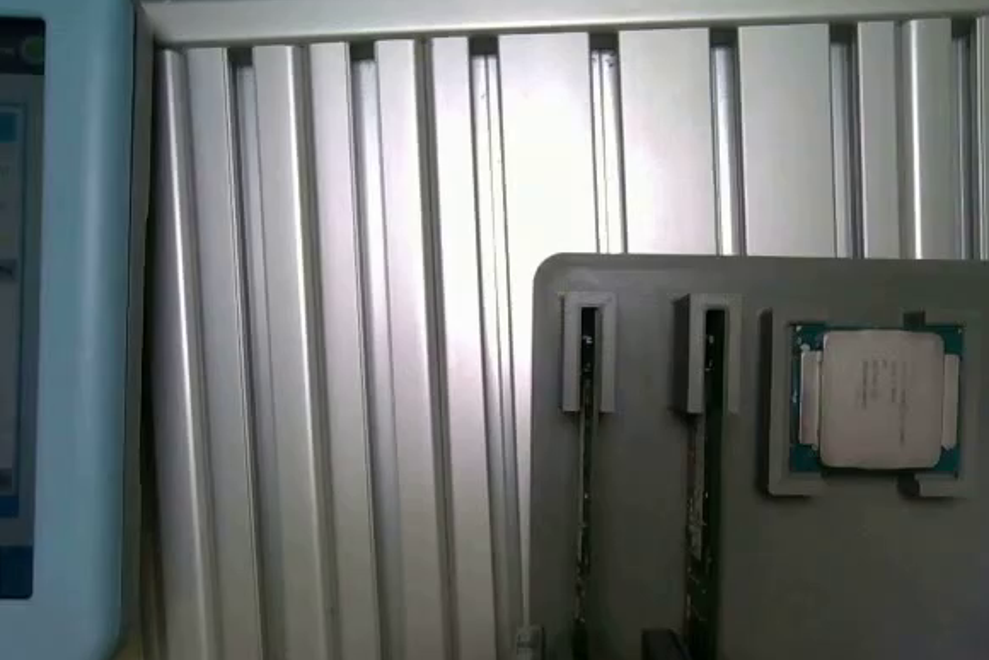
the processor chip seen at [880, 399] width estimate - 37 mm
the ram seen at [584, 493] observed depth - 209 mm
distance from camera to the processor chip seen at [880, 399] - 202 mm
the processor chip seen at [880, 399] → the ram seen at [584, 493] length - 94 mm
